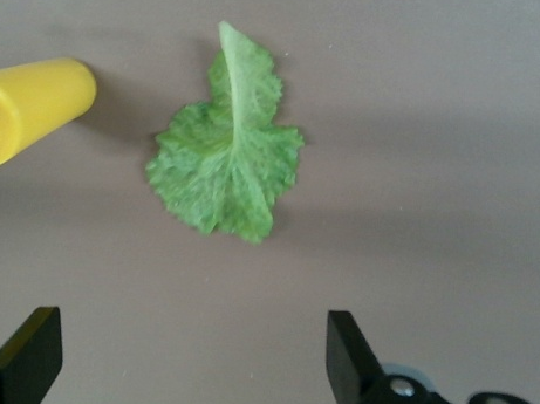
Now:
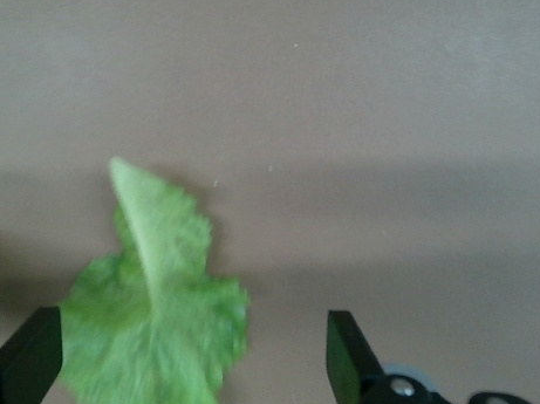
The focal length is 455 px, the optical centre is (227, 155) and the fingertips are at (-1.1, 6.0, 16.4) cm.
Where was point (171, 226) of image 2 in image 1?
[255, 79]
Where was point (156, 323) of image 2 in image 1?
[234, 153]
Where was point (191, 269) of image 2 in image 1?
[264, 116]
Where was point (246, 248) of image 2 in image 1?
[303, 108]
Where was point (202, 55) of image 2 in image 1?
out of view
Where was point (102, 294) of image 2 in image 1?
[193, 130]
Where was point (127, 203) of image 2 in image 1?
[228, 57]
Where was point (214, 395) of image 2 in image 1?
[270, 210]
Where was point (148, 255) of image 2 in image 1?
[237, 99]
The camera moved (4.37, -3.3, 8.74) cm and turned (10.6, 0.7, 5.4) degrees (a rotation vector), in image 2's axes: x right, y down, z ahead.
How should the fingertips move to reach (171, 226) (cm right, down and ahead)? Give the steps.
In image 1: (255, 79)
Lens distortion: small
Without the rotation = (255, 79) rotated by (-10.6, -0.7, -5.4) degrees = (246, 162)
Disparity in x = 246 - 171 = 75 px
Pixels from centre = 246 - 227 = 19 px
Depth = (focal length × move right - pixels from centre × move ahead) / disparity = (455 × 4.37 - 19 × 8.74) / 75 = (1988.35 - 166.06) / 75 = 1822.29 / 75 = 24.3 cm
Right of the camera = (x - centre x) × depth / focal length = (171 - 227) × 24.3 / 455 = -3.0 cm
Down from the camera = (y - centre y) × depth / focal length = (226 - 155) × 24.3 / 455 = 3.8 cm
From the fingertips = (right, down, depth) - fingertips = (-3.0, 3.8, 24.3) - (-1.1, 6.0, 16.4) = (-1.9, -2.2, 7.9) cm
If I closed now, would that point be between the fingertips? no
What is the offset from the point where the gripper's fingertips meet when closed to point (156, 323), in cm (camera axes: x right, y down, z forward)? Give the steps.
In image 1: (234, 153)
Lens distortion: small
Without the rotation = (234, 153) rotated by (-10.6, -0.7, -5.4) degrees = (232, 238)
Disparity in y = 238 - 323 = -85 px
Pixels from centre = 238 - 155 = 83 px
Depth = (focal length × move down - pixels from centre × move ahead) / disparity = (455 × (-3.3) - 83 × 8.74) / (-85) = (-1501.5 - 725.42) / (-85) = -2226.92 / (-85) = 26.2 cm
Right of the camera = (x - centre x) × depth / focal length = (156 - 227) × 26.2 / 455 = -4.1 cm
Down from the camera = (y - centre y) × depth / focal length = (323 - 155) × 26.2 / 455 = 9.7 cm
From the fingertips = (right, down, depth) - fingertips = (-4.1, 9.7, 26.2) - (-1.1, 6.0, 16.4) = (-3.0, 3.7, 9.8) cm
If I closed now, would that point be between the fingertips? no
